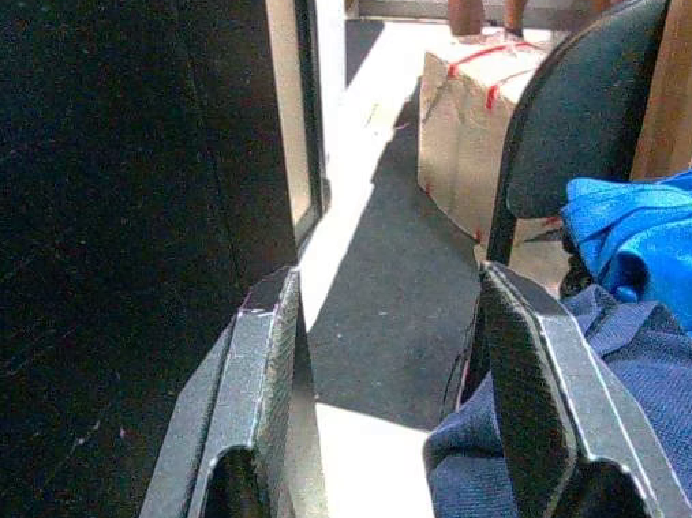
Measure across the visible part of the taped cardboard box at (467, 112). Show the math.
True span ~ 36.5 cm
Edges: (439, 206), (489, 40)
Span in pixels = sqrt((489 - 439)**2 + (206 - 40)**2) = 173 px
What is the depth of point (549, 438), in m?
0.07
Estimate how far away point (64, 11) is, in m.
0.17
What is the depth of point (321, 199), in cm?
120.2
